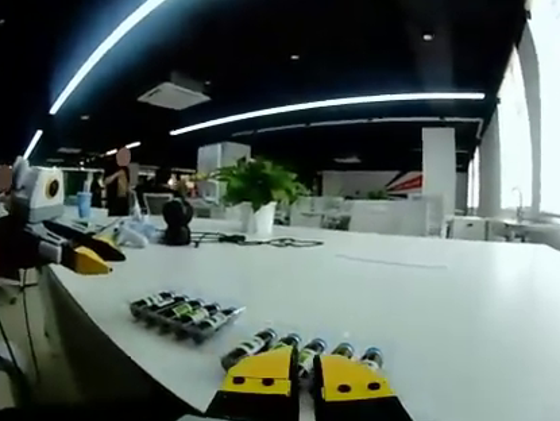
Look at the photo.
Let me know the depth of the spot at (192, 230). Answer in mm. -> 1166 millimetres
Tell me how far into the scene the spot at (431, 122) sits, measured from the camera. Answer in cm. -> 480.6 centimetres
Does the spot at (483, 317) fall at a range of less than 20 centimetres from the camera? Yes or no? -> no
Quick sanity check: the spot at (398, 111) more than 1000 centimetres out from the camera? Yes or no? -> no
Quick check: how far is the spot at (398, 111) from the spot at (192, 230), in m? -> 4.733 metres
